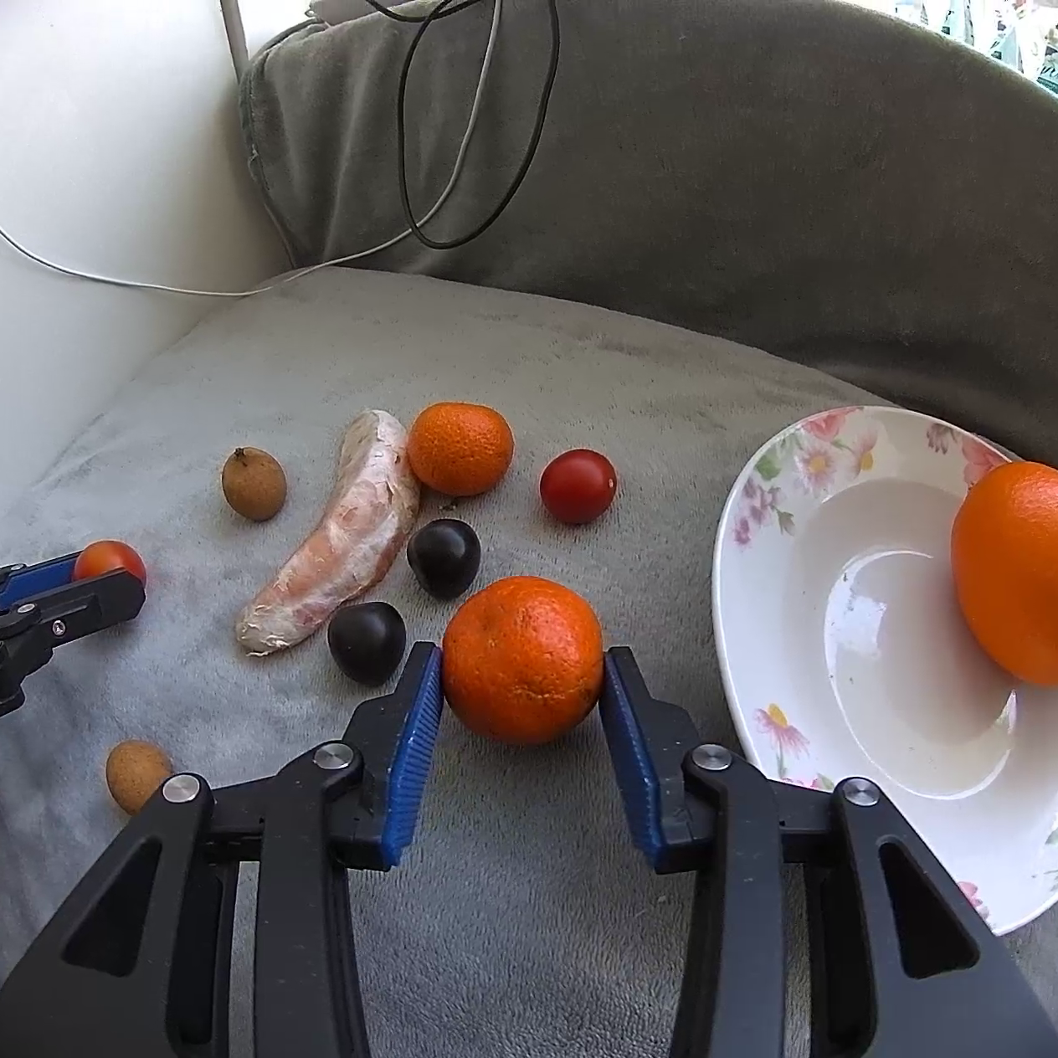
(1) If the two objects switched spots, which would shift left in the camera's view, the small cherry tomato at column 578, row 485 or the peeled pomelo segment?
Options: the peeled pomelo segment | the small cherry tomato
Solution: the small cherry tomato
(2) Scanning sideways across the image, starting from which edge, right or left, would the peeled pomelo segment turn up sooner?
Options: right | left
Solution: left
(3) Of right or left, which half of the picture contains the part of the floral plate at column 780, row 737?
Options: right | left
Solution: right
